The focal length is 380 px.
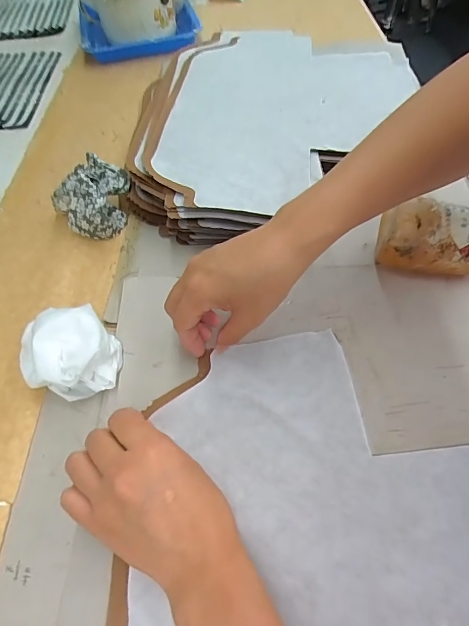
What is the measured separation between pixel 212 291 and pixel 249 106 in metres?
0.302

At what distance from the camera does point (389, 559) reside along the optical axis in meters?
0.246

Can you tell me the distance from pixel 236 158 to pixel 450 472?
0.347m

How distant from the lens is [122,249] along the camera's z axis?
16.74 inches

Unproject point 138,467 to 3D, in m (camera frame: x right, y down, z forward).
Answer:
(-0.058, 0.094, 0.229)

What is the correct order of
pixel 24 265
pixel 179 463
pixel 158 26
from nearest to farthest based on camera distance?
pixel 179 463 < pixel 24 265 < pixel 158 26

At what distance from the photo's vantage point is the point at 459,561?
24.1 cm

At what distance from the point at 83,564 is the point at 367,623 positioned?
187 mm

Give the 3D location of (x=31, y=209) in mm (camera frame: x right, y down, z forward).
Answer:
(-252, -129, 470)

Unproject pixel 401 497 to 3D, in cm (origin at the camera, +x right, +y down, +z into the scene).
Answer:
(11.7, 12.8, 26.4)

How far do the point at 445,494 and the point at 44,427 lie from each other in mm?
311

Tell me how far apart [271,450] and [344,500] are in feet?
0.201

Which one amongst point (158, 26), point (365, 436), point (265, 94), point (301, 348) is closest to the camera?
point (365, 436)

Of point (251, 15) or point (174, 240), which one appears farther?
point (251, 15)

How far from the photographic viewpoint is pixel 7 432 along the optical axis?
31.2cm

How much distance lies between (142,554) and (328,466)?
0.139 metres

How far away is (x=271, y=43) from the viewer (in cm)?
57.2

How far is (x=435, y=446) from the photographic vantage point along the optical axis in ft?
0.924

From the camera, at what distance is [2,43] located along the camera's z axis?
72.8cm

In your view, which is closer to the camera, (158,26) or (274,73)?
(274,73)

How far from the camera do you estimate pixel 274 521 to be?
0.261 metres

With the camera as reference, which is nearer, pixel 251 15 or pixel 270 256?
pixel 270 256

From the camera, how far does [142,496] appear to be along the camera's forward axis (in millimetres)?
225
